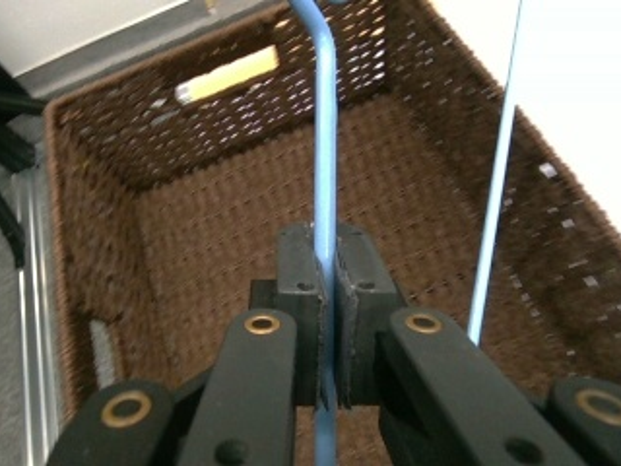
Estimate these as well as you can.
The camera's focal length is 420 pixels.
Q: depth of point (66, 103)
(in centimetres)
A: About 28.1 cm.
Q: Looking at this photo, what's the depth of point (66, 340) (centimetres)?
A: About 20.9 cm.
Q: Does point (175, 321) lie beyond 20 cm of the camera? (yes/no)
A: Yes.
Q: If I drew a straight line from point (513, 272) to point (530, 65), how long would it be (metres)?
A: About 0.195 m.
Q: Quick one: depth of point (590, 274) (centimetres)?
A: About 21.8 cm.
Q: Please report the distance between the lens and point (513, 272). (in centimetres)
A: About 29.9 cm.
